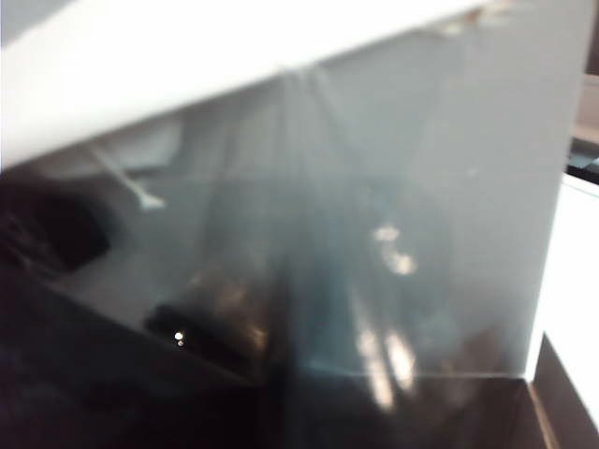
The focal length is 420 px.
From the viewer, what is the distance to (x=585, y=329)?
277mm

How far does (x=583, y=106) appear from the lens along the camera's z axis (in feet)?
1.56

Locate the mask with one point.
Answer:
[374, 282]

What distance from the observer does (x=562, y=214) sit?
369mm
